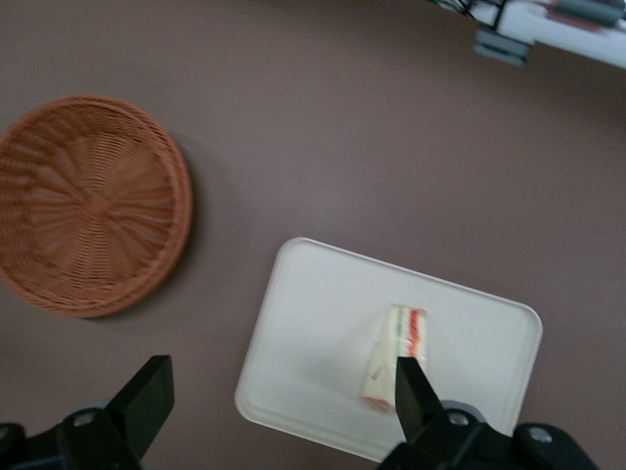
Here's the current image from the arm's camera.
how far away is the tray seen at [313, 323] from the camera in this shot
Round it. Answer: 53 cm
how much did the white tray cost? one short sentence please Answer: i can't tell what the tray cost from a photo.
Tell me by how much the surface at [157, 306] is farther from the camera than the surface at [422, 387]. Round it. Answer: 42 cm
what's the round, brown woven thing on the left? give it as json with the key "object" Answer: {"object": "wicker basket"}
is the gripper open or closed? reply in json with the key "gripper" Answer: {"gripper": "open"}
